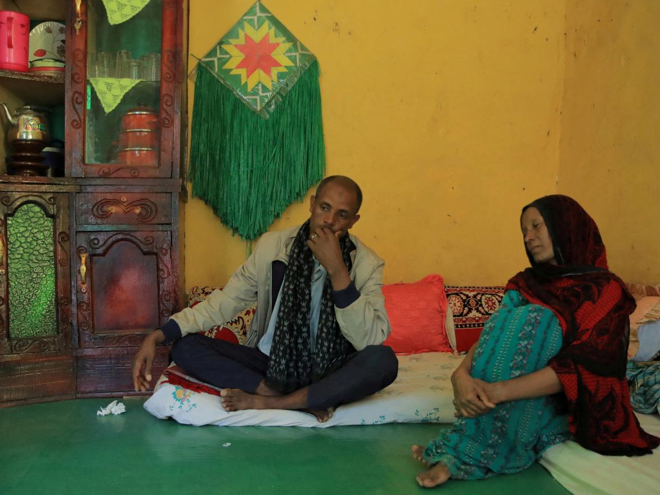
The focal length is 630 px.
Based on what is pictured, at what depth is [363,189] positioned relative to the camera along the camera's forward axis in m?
3.76

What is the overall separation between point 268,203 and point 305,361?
4.55 feet

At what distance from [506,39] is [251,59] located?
1590mm

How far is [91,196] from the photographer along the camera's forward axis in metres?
2.91

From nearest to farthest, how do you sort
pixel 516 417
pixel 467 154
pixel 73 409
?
pixel 516 417 → pixel 73 409 → pixel 467 154

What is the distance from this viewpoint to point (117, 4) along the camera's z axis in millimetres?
2961

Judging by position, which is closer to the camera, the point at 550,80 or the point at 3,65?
the point at 3,65

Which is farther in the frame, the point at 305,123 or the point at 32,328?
the point at 305,123

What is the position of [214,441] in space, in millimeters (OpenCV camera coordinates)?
(-401, 677, 2193)

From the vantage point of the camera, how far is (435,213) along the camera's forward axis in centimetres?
385

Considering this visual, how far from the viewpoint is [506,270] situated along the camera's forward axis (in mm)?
3946

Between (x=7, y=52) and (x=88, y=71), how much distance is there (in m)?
0.35

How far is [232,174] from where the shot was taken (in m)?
3.52

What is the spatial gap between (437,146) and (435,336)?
1.18 metres

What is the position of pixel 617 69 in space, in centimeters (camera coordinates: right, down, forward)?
(155, -96, 338)

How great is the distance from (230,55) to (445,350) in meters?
2.03

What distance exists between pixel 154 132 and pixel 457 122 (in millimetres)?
1846

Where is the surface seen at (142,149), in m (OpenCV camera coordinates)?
(-0.89, -0.47, 3.00)

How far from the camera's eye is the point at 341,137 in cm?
372

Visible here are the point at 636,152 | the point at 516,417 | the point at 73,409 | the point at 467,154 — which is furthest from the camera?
the point at 467,154

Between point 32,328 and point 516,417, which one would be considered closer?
point 516,417

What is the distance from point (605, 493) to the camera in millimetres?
1707

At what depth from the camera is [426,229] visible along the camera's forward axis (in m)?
3.84
